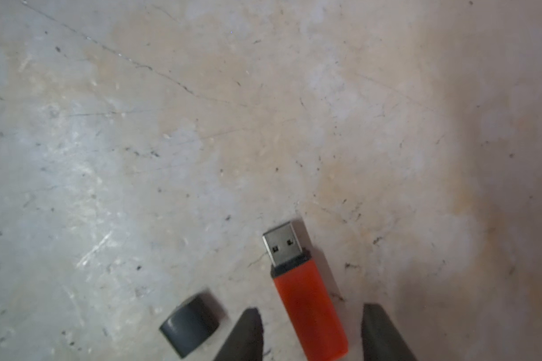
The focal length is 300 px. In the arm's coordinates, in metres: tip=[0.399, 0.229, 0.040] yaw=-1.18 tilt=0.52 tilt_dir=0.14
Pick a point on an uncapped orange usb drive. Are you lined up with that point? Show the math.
Uncapped orange usb drive: at (311, 327)
Spot straight below the gripper: (303, 305)
Offset right in the picture ≈ 0.003 m
Offset up in the picture ≈ -0.009 m
Picture right, in the arm's axes = (cos(yaw), sin(yaw)) = (cos(-1.18), sin(-1.18)) = (0.381, -0.925)
Picture up, in the arm's axes = (-sin(yaw), cos(yaw)) = (0.925, 0.381)
Move = offset right × picture right + offset up × picture up = 0.003 × (0.381, -0.925) + (-0.009) × (0.925, 0.381) = (-0.007, -0.006) m
Target = tip + move = (0.399, 0.229) + (-0.007, -0.006) = (0.392, 0.223) m
Length of the move = √((-0.007)² + (-0.006)²) = 0.009 m
Lined up (within 0.02 m)? 0.009 < 0.02, so yes
